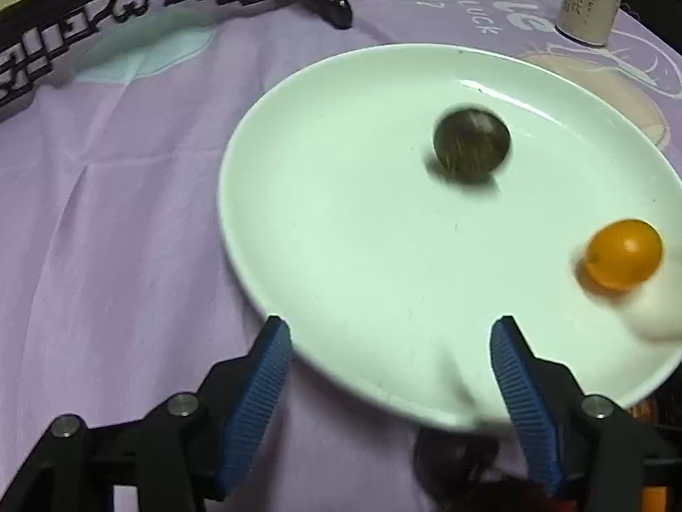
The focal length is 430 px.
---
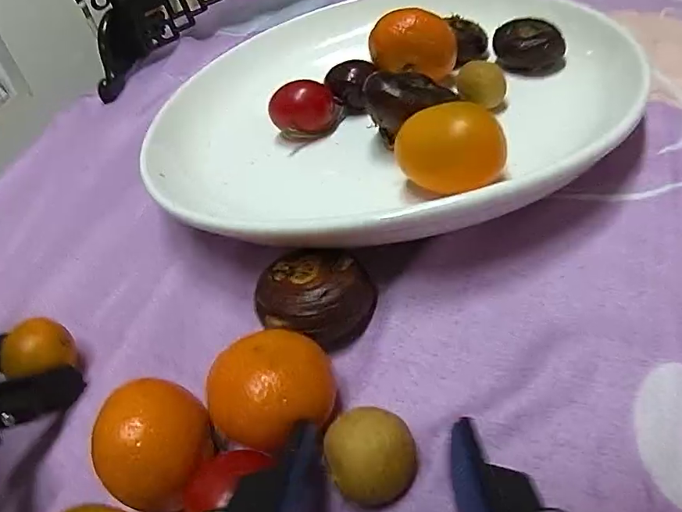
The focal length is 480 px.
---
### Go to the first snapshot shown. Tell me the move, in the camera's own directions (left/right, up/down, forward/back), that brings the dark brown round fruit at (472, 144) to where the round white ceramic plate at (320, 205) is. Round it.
left by 0.08 m; down by 0.03 m; back by 0.01 m

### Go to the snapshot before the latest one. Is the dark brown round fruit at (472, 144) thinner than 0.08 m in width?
yes

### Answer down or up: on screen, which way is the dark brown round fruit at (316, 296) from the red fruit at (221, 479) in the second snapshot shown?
up

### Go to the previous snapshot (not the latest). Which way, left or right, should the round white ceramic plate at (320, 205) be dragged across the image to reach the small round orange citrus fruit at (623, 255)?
right

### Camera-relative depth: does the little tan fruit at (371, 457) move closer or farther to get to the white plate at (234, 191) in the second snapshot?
farther

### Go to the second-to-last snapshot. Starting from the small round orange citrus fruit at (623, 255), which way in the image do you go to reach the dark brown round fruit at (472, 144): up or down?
up

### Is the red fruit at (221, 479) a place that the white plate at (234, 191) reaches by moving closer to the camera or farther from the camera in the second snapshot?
closer

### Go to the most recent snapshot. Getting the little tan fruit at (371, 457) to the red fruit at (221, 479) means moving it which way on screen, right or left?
left

